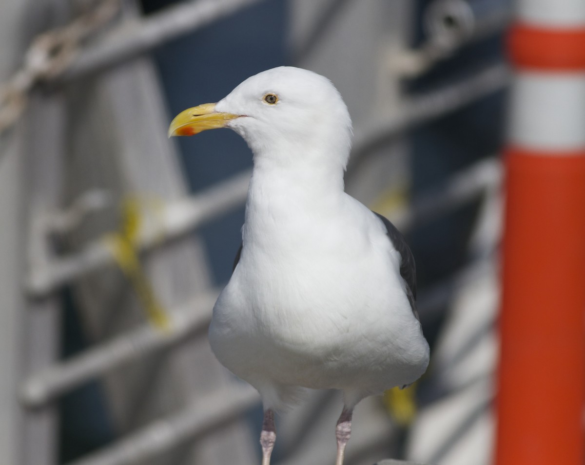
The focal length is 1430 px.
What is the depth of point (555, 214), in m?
1.619
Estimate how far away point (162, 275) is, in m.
1.823
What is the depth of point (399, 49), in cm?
196.7
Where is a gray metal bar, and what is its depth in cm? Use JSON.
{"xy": [232, 198], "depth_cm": 188.4}
